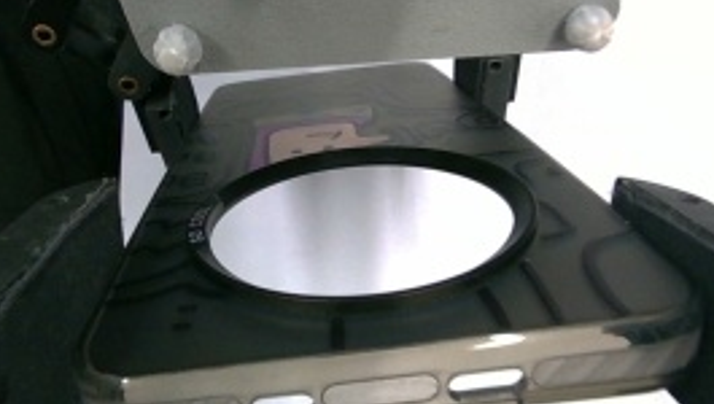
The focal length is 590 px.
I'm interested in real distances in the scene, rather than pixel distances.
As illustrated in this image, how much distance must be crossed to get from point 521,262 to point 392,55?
3.3 centimetres

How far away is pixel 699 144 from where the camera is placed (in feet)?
0.804

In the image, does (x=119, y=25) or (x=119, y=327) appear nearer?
(x=119, y=327)

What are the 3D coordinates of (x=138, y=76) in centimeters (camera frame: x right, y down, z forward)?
(-5.4, -3.1, 14.1)

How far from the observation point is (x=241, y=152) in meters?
0.127

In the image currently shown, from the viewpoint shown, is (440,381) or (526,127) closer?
(440,381)

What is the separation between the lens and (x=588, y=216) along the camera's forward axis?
0.093 metres

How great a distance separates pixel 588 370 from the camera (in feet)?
0.238

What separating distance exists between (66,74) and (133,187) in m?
0.125

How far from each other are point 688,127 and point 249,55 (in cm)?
22.5

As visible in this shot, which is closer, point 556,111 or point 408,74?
point 408,74

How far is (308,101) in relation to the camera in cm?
16.8

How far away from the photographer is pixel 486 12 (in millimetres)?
78

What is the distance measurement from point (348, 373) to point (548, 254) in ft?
0.112

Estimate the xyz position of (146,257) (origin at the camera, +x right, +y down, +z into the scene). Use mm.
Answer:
(-31, 8, 85)

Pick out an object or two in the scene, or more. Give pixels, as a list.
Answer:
- phone case (375, 294)

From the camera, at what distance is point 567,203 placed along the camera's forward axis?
0.096m

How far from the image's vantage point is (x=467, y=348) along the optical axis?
2.70 inches
